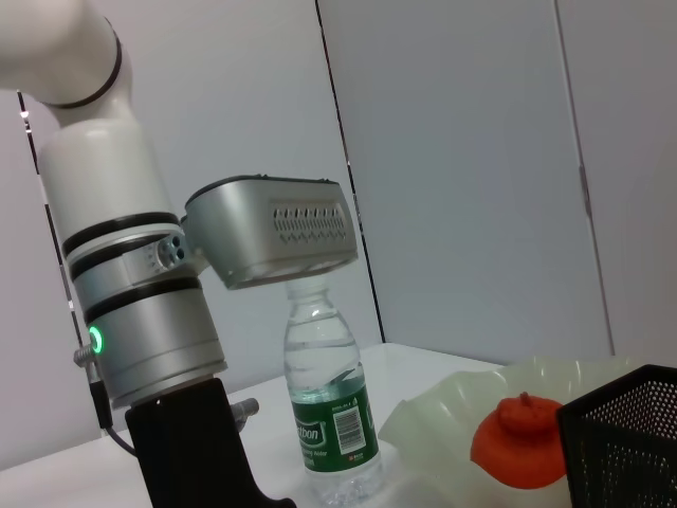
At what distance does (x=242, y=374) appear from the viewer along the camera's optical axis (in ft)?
2.905

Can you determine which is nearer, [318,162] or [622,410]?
[622,410]

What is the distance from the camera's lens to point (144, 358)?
0.286 metres

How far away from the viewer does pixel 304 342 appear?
0.484 metres

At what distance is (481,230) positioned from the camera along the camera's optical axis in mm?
730

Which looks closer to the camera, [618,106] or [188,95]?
[618,106]

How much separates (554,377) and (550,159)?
0.697ft

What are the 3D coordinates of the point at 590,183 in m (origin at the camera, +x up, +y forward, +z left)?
(0.065, 0.589, -0.224)

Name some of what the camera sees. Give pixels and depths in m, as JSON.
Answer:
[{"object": "bottle", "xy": [333, 406], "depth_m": 0.477}, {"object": "orange", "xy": [518, 438], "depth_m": 0.418}]

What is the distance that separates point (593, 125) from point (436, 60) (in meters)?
0.224

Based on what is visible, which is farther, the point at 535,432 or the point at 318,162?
the point at 318,162

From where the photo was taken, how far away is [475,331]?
0.781 metres

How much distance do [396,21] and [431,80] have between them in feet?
0.306

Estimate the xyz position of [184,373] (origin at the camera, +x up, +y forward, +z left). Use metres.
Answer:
(-0.053, 0.289, 0.072)

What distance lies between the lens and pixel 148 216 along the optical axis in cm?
30.2

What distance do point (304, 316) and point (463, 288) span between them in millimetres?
341

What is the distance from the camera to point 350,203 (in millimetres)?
953

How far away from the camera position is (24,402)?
30.34 inches
